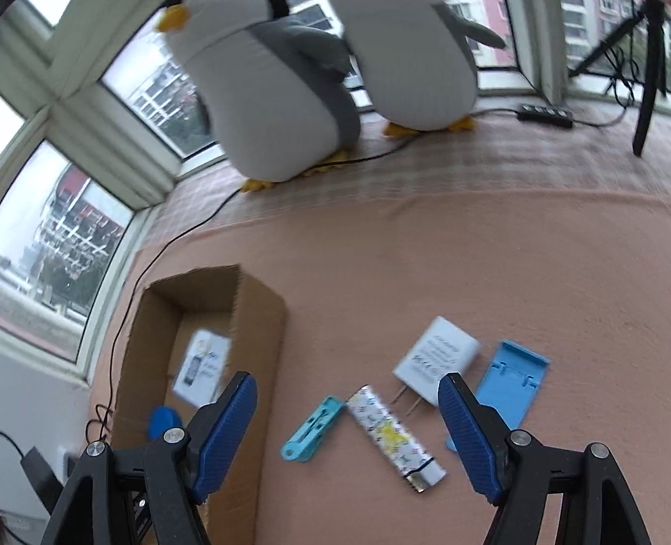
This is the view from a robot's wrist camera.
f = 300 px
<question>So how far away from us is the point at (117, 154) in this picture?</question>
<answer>About 45.0cm.</answer>
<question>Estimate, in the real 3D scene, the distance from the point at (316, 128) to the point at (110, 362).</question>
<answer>My estimate is 46.4cm.</answer>
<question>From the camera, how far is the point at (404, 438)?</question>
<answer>It's 16.0cm away.</answer>
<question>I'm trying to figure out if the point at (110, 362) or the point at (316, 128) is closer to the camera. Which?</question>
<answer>The point at (316, 128) is nearer the lens.</answer>
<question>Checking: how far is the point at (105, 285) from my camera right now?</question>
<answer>That's 47.6cm.</answer>
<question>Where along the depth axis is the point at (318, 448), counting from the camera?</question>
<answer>Approximately 18.8cm.</answer>
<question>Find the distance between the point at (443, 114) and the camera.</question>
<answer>Roughly 26.3cm.</answer>
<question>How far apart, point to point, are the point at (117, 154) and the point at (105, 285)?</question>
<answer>Straight line: 26.7cm.</answer>
